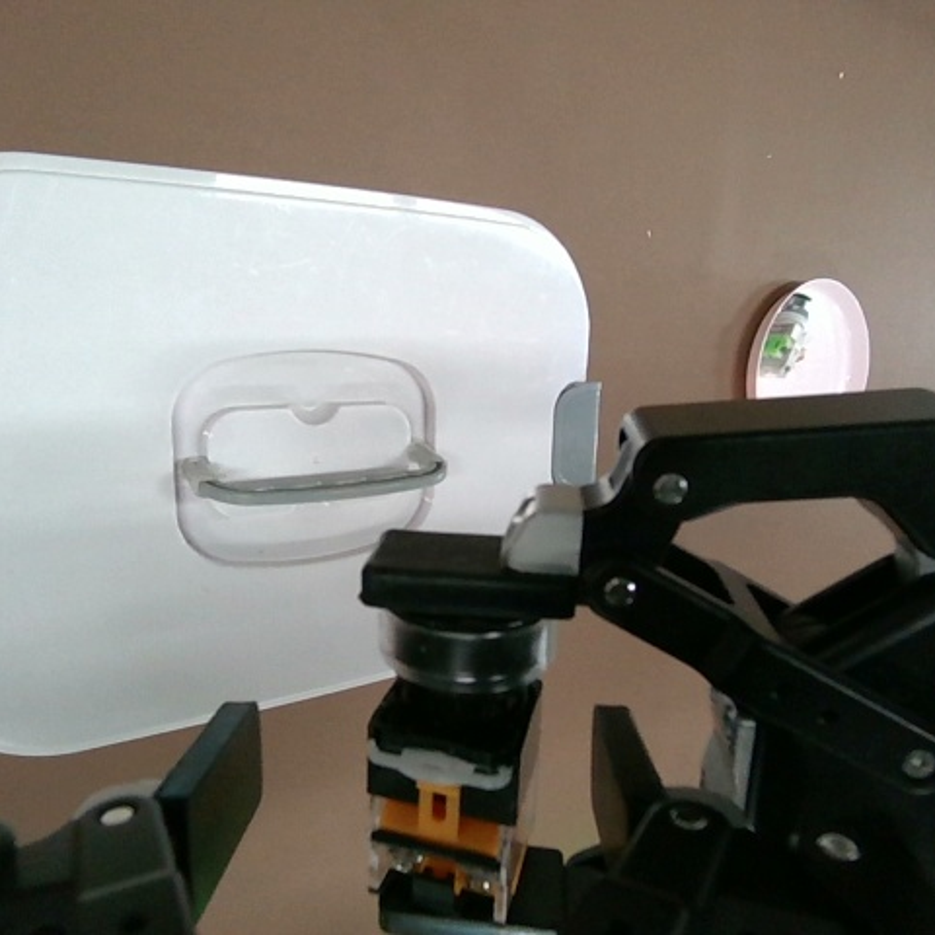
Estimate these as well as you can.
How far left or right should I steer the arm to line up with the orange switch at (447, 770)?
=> 6 millimetres to the right
